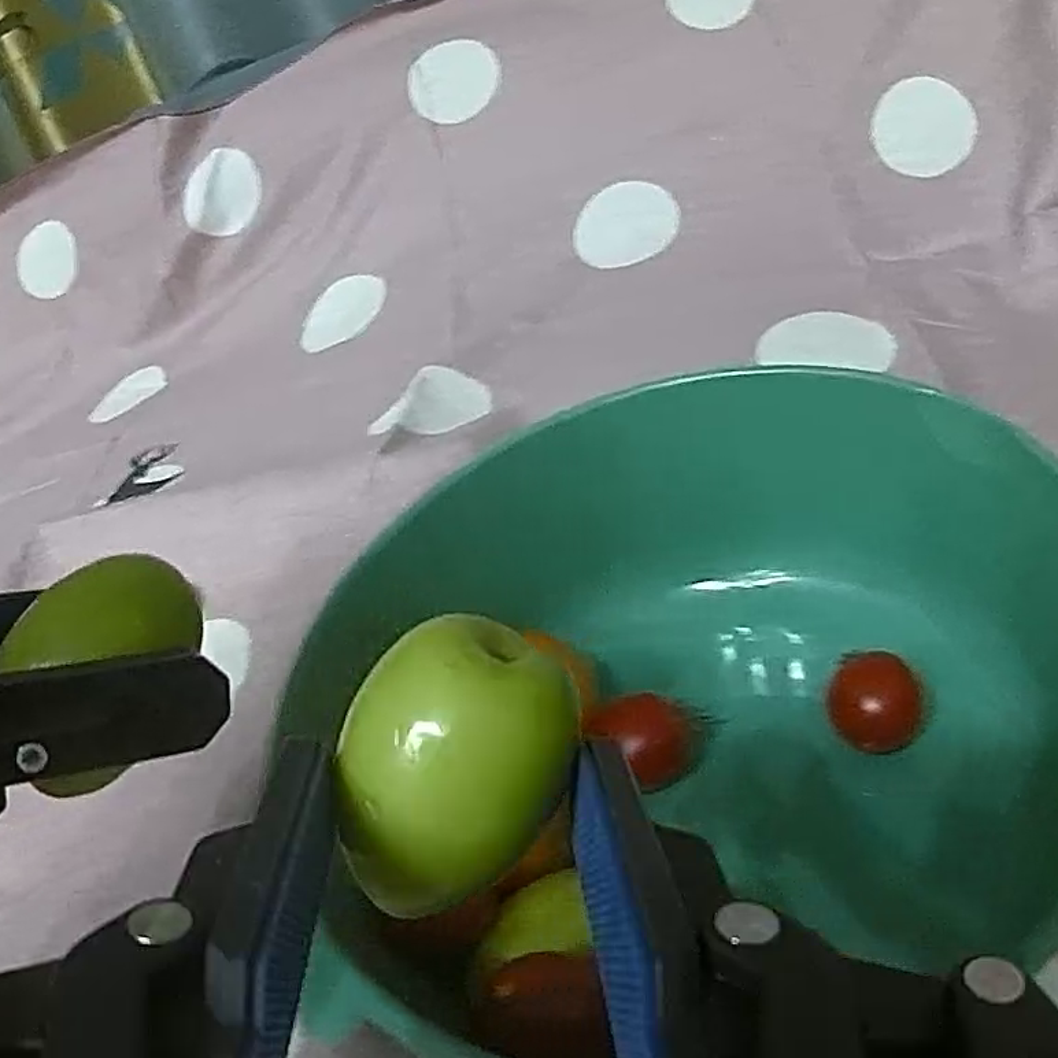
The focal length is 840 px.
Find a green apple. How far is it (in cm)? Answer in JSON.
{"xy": [455, 761], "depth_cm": 10.7}
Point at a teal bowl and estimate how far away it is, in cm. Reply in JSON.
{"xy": [1002, 480], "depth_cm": 18.4}
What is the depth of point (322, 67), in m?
0.567
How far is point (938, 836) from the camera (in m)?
0.185
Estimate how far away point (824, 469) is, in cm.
23.5
